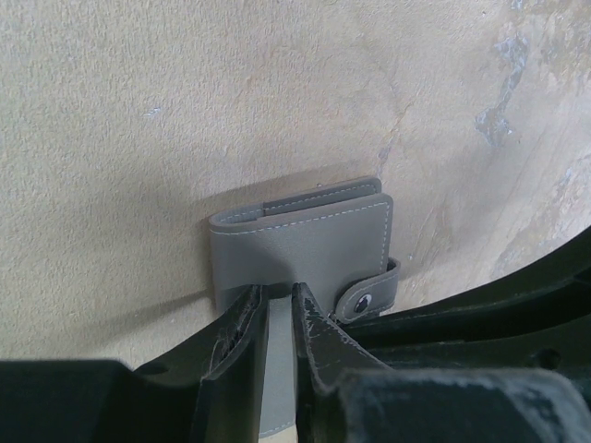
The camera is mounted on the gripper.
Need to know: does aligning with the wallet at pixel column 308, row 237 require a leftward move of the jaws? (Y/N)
N
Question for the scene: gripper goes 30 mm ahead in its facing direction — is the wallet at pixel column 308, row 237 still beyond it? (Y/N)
N
